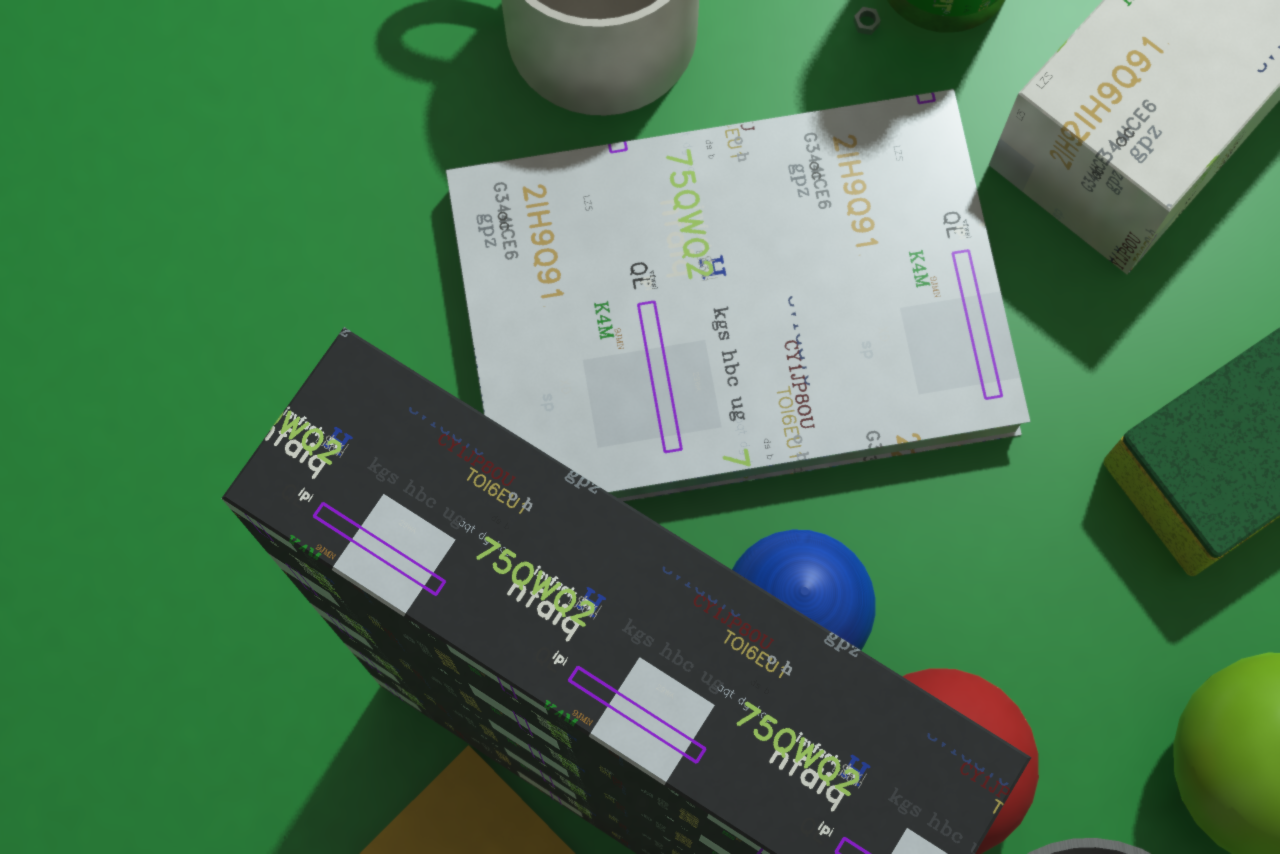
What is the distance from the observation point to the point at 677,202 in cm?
81.9

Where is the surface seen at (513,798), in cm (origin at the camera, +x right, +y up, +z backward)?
(-4.8, -14.0, -77.4)

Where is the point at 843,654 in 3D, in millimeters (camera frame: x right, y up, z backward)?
(47, -53, -480)

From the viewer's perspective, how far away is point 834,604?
0.742 metres

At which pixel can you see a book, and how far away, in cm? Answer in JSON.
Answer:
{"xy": [740, 298], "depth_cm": 80.9}

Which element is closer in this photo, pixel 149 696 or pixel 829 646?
pixel 829 646

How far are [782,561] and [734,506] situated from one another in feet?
0.211

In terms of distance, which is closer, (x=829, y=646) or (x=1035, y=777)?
(x=829, y=646)

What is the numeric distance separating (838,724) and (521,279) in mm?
370

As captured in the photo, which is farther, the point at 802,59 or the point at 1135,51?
the point at 802,59

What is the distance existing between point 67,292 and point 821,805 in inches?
18.63

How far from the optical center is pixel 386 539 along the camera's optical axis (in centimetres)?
48.7

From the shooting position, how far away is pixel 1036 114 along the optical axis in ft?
2.560

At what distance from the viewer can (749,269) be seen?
2.664ft

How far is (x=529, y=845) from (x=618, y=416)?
0.544 feet

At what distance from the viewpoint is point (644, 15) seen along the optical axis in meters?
0.775

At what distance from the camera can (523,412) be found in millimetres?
796

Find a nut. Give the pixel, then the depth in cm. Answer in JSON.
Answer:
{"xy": [868, 13], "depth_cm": 86.0}

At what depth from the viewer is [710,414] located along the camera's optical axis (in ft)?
2.612
